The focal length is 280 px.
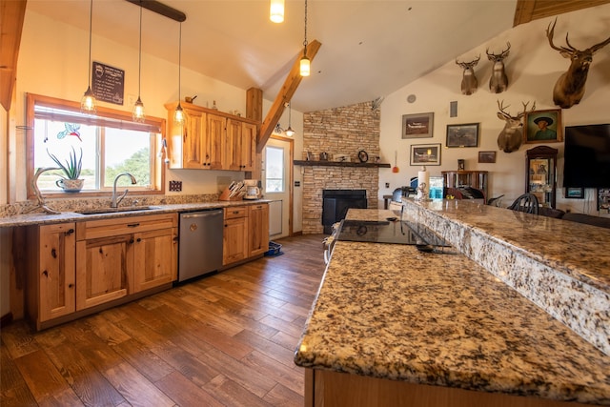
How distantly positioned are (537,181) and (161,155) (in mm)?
6000

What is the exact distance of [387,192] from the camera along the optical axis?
6219mm

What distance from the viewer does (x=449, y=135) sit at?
18.5 ft

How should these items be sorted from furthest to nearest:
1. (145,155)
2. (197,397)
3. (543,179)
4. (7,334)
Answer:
(543,179) > (145,155) > (7,334) > (197,397)

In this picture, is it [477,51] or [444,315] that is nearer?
[444,315]

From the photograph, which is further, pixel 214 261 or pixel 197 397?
pixel 214 261

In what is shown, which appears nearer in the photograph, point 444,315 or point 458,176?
point 444,315

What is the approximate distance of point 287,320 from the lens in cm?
236

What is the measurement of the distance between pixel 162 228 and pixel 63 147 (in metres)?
1.15

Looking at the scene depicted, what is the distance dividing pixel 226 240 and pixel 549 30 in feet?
20.6

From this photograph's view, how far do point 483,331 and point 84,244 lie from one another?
8.99 ft

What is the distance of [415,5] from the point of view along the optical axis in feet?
11.2

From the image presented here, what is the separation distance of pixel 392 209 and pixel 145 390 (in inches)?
92.0

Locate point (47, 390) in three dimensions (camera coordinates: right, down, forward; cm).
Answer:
(-144, 104, 155)

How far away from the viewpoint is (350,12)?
3.19m

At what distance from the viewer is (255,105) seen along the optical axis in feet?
14.5

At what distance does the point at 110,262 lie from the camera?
2434 millimetres

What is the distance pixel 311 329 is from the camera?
22.9 inches

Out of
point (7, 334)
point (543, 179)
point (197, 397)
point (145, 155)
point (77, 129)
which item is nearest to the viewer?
point (197, 397)

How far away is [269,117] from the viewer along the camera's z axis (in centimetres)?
421

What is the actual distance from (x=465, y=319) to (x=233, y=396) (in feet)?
4.73

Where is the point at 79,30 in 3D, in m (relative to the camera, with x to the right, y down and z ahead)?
(-2.10, -1.61, 2.58)

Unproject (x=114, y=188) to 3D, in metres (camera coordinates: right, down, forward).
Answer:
(-1.89, -0.15, 2.77)
